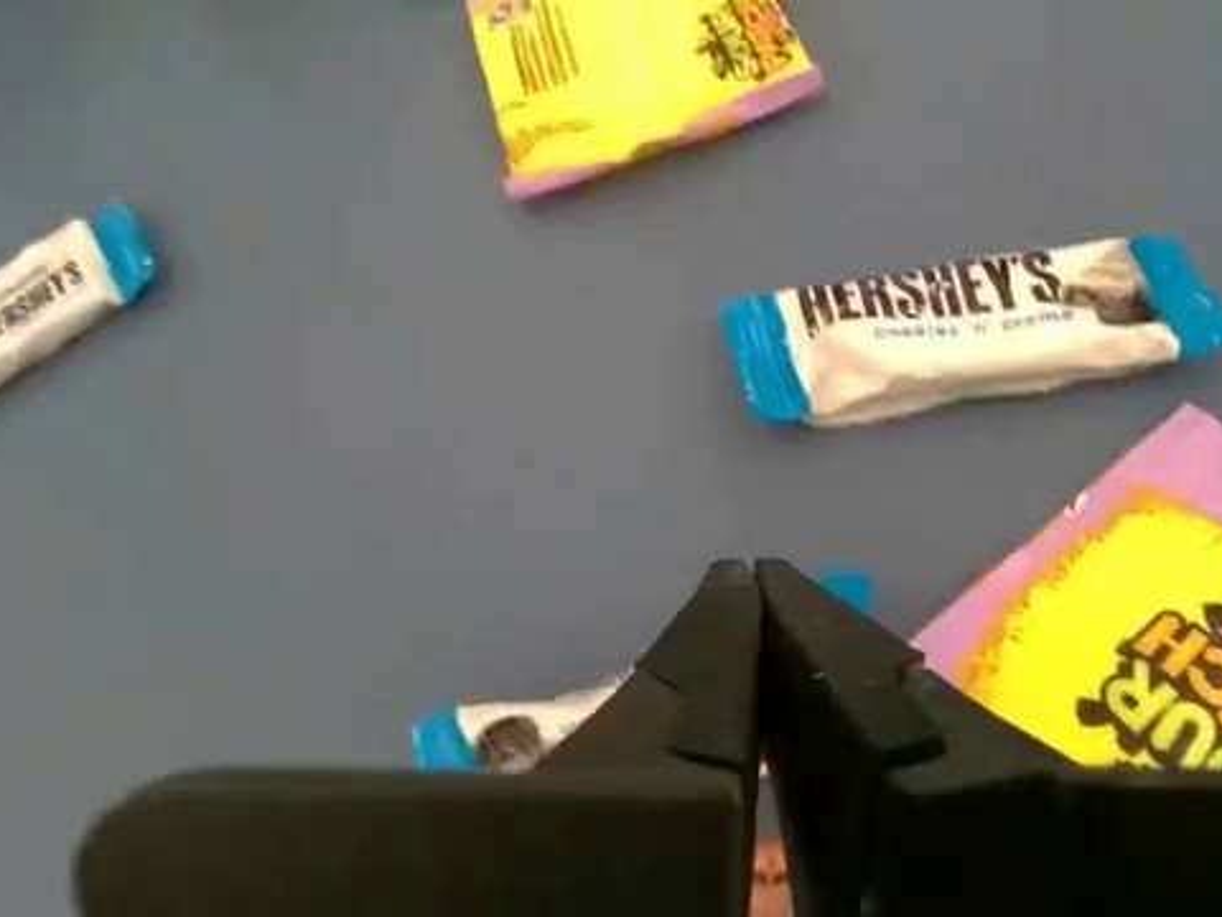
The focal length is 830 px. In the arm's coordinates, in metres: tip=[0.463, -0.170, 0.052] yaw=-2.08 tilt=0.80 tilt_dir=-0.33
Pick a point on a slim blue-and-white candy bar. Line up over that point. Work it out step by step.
Slim blue-and-white candy bar: at (80, 276)
Going straight down, the gripper lands at: (789, 677)
Offset right in the picture: about -0.180 m
Offset up in the picture: about 0.108 m
Picture right, in the arm's axes = (cos(yaw), sin(yaw)) = (cos(-2.08), sin(-2.08)) = (-0.487, -0.873)
Picture up, in the arm's axes = (-sin(yaw), cos(yaw)) = (0.873, -0.487)
Move = offset right * picture right + offset up * picture up = -0.180 * (-0.487, -0.873) + 0.108 * (0.873, -0.487) = (0.182, 0.105) m
Target = tip + move = (0.463, -0.170) + (0.182, 0.105) = (0.645, -0.065) m
Distance to move = sqrt(0.182^2 + 0.105^2) = 0.210 m
Already lined up (within 0.02 m)? 0.210 >= 0.02, so no
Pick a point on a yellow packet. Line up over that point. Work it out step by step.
Yellow packet: at (622, 77)
Going straight down, the gripper lands at: (789, 677)
Offset right in the picture: about -0.031 m
Offset up in the picture: about 0.140 m
Picture right, in the arm's axes = (cos(yaw), sin(yaw)) = (cos(-2.08), sin(-2.08)) = (-0.487, -0.873)
Picture up, in the arm's axes = (-sin(yaw), cos(yaw)) = (0.873, -0.487)
Move = offset right * picture right + offset up * picture up = -0.031 * (-0.487, -0.873) + 0.140 * (0.873, -0.487) = (0.137, -0.041) m
Target = tip + move = (0.463, -0.170) + (0.137, -0.041) = (0.600, -0.211) m
Distance to move = sqrt(0.137^2 + (-0.041)^2) = 0.143 m
Already lined up (within 0.02 m)? 0.143 >= 0.02, so no
